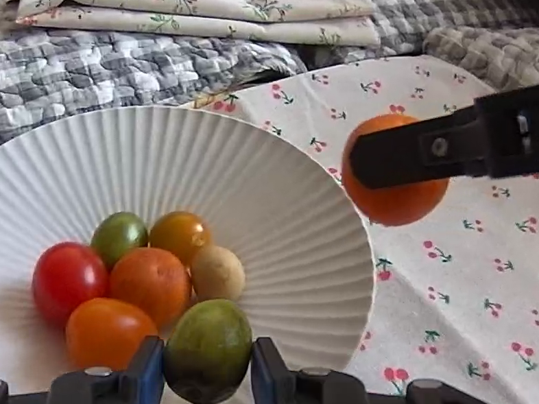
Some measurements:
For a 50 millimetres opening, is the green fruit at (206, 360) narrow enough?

yes

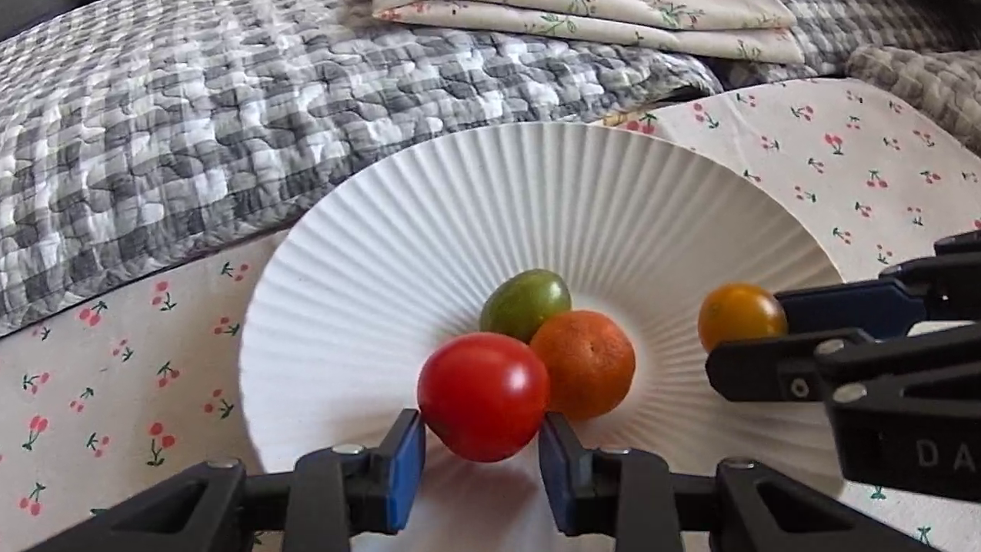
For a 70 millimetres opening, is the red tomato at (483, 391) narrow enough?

yes

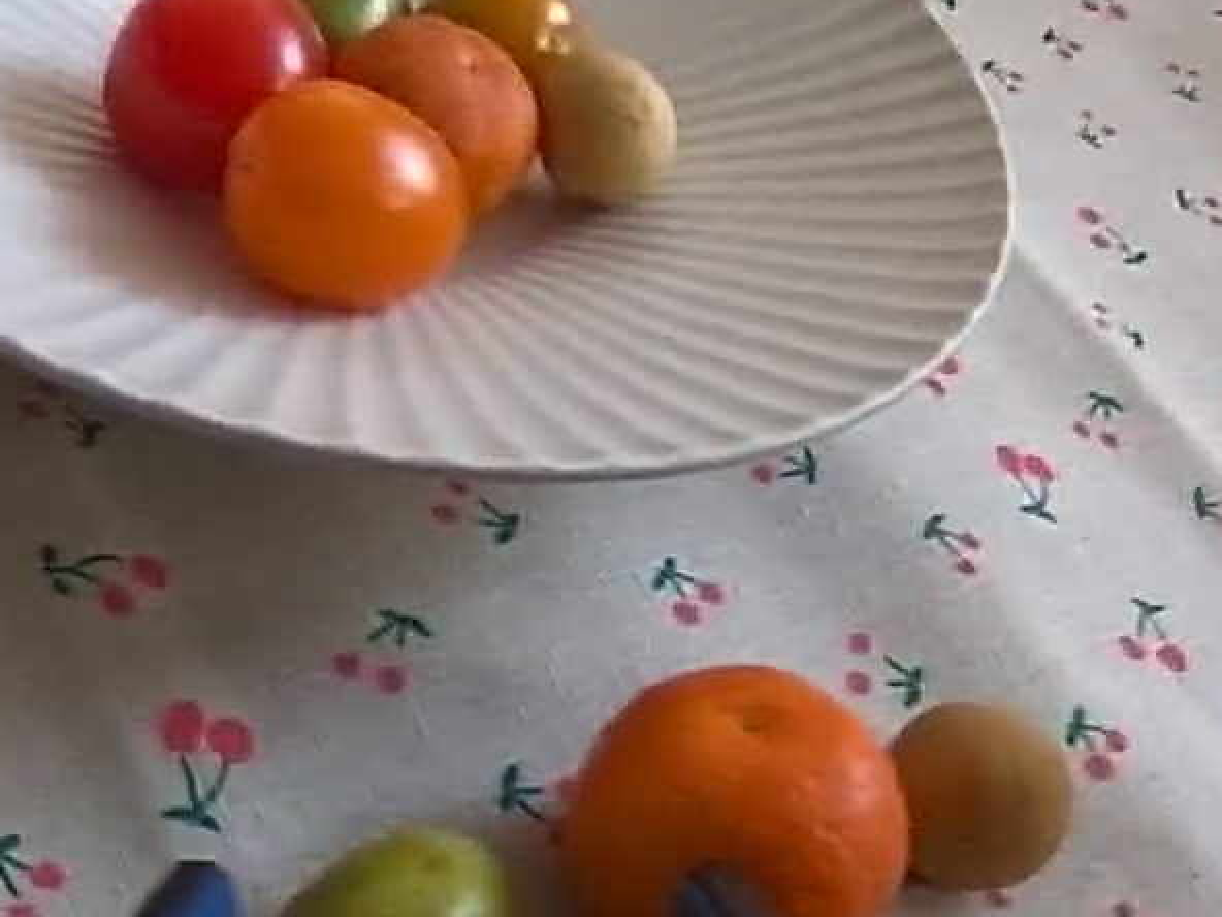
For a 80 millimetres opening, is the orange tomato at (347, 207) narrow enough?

yes

